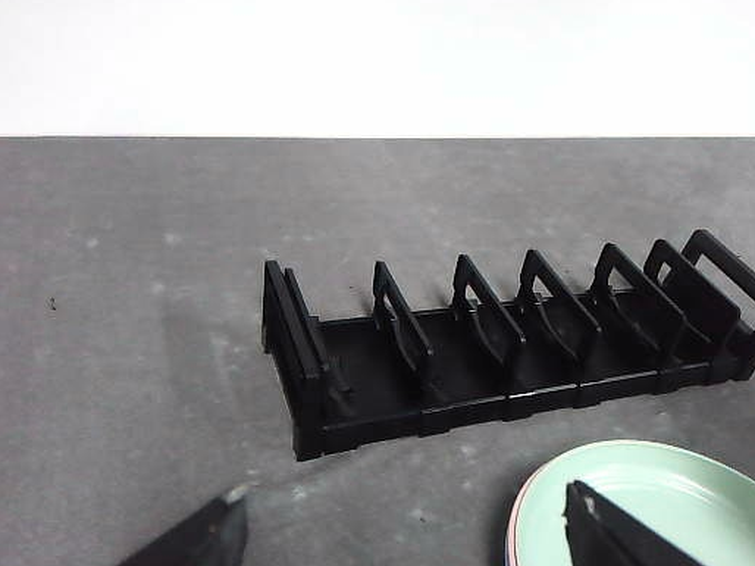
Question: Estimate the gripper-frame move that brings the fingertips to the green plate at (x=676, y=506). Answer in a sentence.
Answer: The fingertips will meet the green plate at (x=676, y=506) after a gripper-frame move of 18.2cm to the right, 19.1cm down and 28.3cm forward.

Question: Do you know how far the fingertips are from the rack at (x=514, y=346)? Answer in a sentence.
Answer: From the fingertips, the distance to the rack at (x=514, y=346) comes to 34.5cm.

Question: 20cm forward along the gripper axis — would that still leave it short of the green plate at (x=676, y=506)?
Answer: Yes.

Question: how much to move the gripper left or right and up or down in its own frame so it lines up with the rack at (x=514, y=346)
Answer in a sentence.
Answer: To line the gripper up with the rack at (x=514, y=346) in its own frame, it should move 7.3cm to the right and 9.1cm down.

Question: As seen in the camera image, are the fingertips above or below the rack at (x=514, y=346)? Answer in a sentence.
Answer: In the camera image, the fingertips are below the rack at (x=514, y=346).

